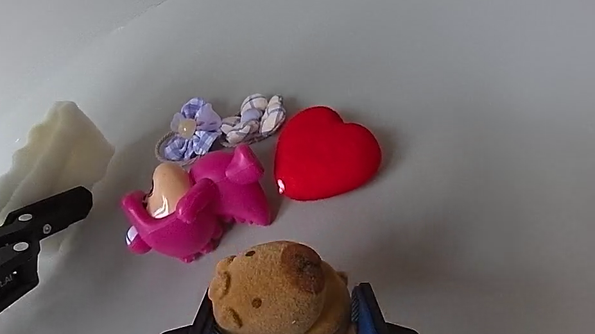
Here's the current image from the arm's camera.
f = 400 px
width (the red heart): 45 millimetres
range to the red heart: 163 millimetres
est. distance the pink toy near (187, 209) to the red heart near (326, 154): 61 millimetres
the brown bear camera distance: 90 millimetres
